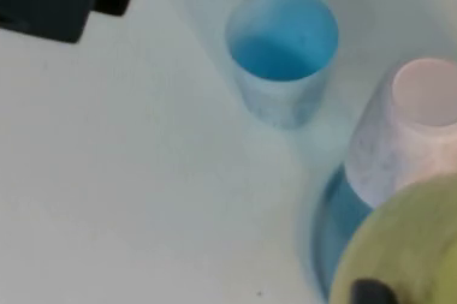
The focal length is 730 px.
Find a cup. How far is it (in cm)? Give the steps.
Position in the image: (282, 35)
Endpoints: (226, 40), (330, 70)
Apparent size = sqrt((330 - 226)^2 + (70 - 40)^2) = 108 px
Actual size: about 7.4 cm
Distance = focal length * actual size / apparent size = 730 * 7.4 / 108 = 50.0 cm
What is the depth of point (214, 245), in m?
0.52
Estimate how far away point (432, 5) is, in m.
0.62
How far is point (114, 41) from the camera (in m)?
0.59
